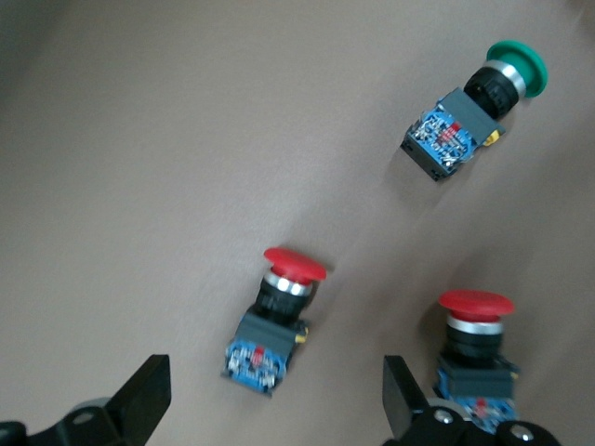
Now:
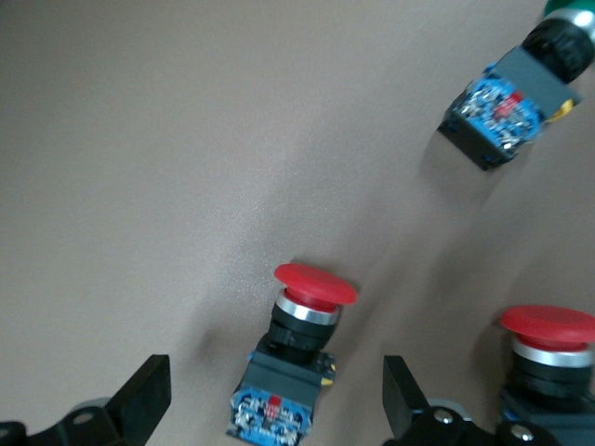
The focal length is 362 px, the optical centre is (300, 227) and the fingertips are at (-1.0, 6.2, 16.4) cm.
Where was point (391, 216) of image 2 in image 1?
[360, 214]
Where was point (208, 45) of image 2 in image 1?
[220, 69]
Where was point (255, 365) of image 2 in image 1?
[245, 323]
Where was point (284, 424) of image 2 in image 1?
[266, 369]
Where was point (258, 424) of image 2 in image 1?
[246, 369]
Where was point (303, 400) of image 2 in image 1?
[281, 352]
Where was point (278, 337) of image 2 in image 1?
[263, 302]
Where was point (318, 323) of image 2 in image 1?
[296, 295]
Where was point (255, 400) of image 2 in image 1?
[244, 350]
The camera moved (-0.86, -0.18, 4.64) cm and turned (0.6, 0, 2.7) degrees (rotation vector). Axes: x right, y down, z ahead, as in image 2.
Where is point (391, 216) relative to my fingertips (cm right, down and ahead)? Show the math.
Same point in image 1: (360, 214)
Lens distortion: small
With the camera's turn undone = (360, 214) rotated by (-0.6, 0, -2.7) degrees = (359, 215)
Disparity in x = 359 - 391 = -32 px
Pixels from centre = 359 - 300 = 59 px
Depth = (focal length * move right - pixels from centre * move ahead) / disparity = (362 * (-0.86) - 59 * 4.64) / (-32) = (-311.32 - 273.76) / (-32) = -585.08 / (-32) = 18.3 cm
Right of the camera = (x - centre x) * depth / focal length = (391 - 300) * 18.3 / 362 = 4.6 cm
Down from the camera = (y - centre y) * depth / focal length = (216 - 227) * 18.3 / 362 = -0.6 cm
From the fingertips = (right, down, depth) - fingertips = (4.6, -0.6, 18.3) - (-1.0, 6.2, 16.4) = (5.6, -6.8, 1.9) cm
Between the fingers? no
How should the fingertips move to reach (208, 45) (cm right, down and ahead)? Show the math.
Same point in image 1: (220, 69)
Lens distortion: small
With the camera's turn undone = (220, 69) rotated by (-0.6, 0, -2.7) degrees = (213, 77)
Disparity in y = 77 - 45 = 32 px
Pixels from centre = 77 - 227 = -150 px
Depth = (focal length * move down - pixels from centre * move ahead) / disparity = (362 * (-0.18) - (-150) * 4.64) / 32 = (-65.16 - (-696)) / 32 = 630.84 / 32 = 19.7 cm
Right of the camera = (x - centre x) * depth / focal length = (208 - 300) * 19.7 / 362 = -5.0 cm
Down from the camera = (y - centre y) * depth / focal length = (45 - 227) * 19.7 / 362 = -9.9 cm
From the fingertips = (right, down, depth) - fingertips = (-5.0, -9.9, 19.7) - (-1.0, 6.2, 16.4) = (-4.0, -16.1, 3.3) cm
Between the fingers? no
